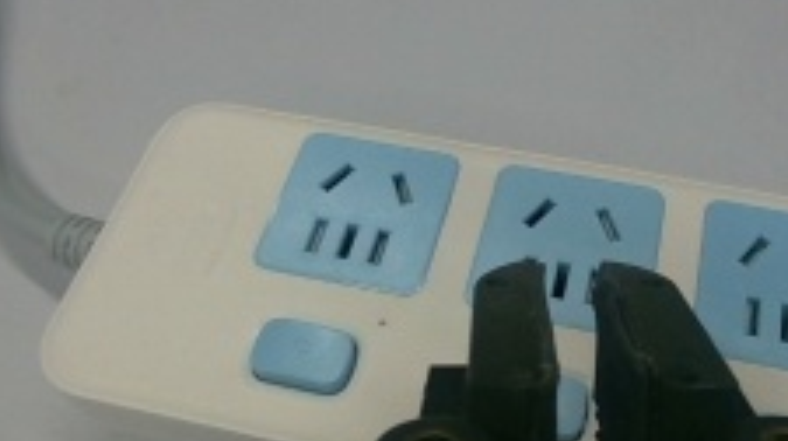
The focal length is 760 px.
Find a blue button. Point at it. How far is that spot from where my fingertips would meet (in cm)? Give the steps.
Where the fingertips would meet: pixel (563, 327), depth ~ 11.2 cm
Blue button: pixel (306, 351), depth ~ 13.5 cm
Forward = object depth - fingertip depth = 13.5 - 11.2 = 2.3 cm
Right of the fingertips ~ -4.4 cm
Down from the fingertips ~ 0.6 cm
Distance = sqrt(forward**2 + right**2 + down**2) = sqrt(2.3**2 + (-4.4)**2 + 0.6**2) = 5.0 cm
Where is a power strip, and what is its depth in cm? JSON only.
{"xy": [264, 309], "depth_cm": 14.1}
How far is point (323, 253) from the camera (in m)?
0.147
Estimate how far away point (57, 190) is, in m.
0.192
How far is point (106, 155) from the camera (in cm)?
19.8
